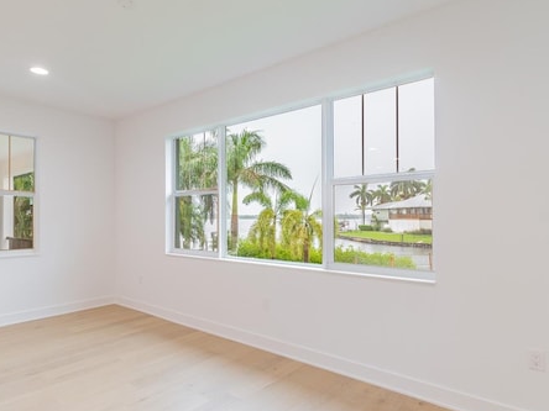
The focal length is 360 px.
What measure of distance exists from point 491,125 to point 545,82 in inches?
13.1

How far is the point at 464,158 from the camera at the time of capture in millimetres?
2493

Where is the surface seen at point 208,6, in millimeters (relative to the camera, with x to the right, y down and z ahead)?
(-451, -1328, 2418)

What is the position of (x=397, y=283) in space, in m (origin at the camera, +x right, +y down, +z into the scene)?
(0.88, 0.57, 2.72)

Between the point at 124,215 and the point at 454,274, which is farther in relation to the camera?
the point at 124,215

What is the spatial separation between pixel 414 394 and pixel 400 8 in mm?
2644

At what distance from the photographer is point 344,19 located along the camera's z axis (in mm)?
2661

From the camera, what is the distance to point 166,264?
4.39m

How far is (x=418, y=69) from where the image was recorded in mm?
2675

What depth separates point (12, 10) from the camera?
232cm

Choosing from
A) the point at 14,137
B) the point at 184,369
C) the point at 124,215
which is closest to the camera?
the point at 184,369

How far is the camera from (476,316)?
7.89 feet

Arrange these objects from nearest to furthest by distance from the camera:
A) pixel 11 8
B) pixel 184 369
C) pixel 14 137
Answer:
pixel 11 8 → pixel 184 369 → pixel 14 137

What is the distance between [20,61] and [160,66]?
123 centimetres

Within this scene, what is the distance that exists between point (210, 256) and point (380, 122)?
7.54 ft

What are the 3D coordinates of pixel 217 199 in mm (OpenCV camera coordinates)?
(-671, -69, 4110)

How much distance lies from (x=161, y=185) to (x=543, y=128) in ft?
12.3

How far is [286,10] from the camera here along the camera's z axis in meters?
2.51

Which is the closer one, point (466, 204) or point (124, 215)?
point (466, 204)

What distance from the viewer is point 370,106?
3.07 meters

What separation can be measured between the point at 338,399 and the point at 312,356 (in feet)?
1.95

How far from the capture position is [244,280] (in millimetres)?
3608
